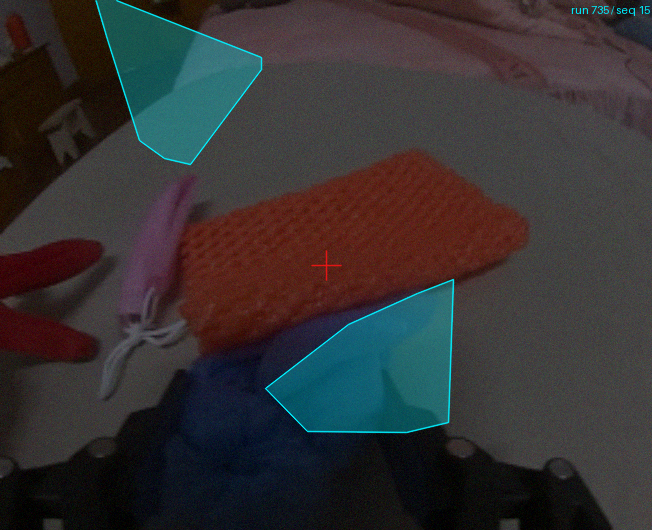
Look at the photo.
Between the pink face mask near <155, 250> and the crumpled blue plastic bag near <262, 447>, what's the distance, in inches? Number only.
4.1
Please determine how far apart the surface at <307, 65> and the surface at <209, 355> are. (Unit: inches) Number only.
14.2
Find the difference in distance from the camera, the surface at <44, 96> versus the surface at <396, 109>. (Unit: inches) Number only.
48.6
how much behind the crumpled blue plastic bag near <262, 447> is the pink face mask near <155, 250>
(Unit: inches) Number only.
2.5
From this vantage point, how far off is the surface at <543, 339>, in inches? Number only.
5.2
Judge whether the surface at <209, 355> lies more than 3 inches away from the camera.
yes
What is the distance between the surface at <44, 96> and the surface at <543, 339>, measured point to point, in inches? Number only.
96.3
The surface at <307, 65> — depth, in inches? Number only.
14.3
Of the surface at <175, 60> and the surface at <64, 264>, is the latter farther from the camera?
no
